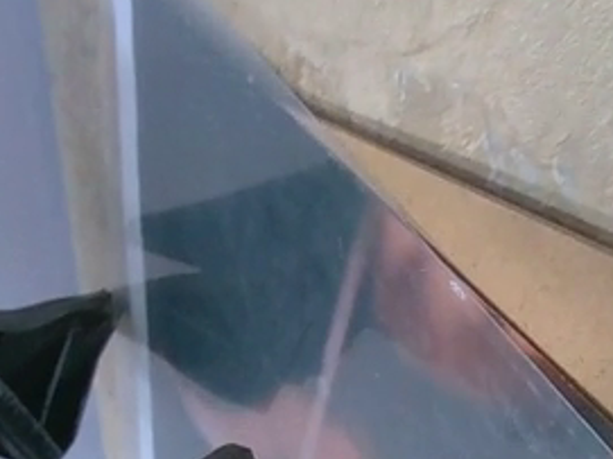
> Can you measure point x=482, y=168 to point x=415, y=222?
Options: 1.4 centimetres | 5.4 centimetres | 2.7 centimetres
2.7 centimetres
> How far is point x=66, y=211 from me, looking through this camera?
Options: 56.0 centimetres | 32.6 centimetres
56.0 centimetres
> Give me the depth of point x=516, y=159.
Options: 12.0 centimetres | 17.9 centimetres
17.9 centimetres
